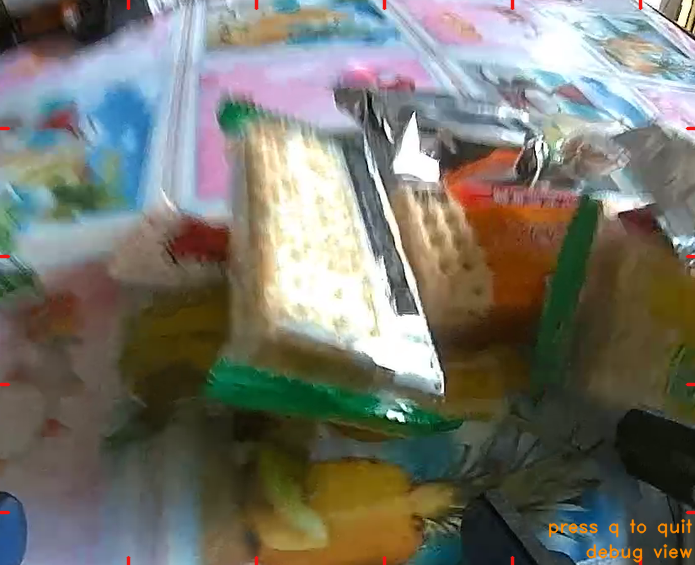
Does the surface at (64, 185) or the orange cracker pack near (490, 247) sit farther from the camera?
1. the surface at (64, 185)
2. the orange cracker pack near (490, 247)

1.

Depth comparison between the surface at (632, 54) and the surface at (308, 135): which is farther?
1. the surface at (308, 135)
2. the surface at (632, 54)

2.

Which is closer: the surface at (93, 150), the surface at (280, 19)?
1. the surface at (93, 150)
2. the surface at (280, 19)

1.

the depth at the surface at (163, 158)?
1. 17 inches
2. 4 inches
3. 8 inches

3.

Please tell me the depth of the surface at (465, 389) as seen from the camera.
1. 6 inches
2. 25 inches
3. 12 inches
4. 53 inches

1.

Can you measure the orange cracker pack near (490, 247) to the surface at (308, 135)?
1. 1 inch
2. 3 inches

2.

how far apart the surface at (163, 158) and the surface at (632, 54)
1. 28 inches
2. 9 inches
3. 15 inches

3.

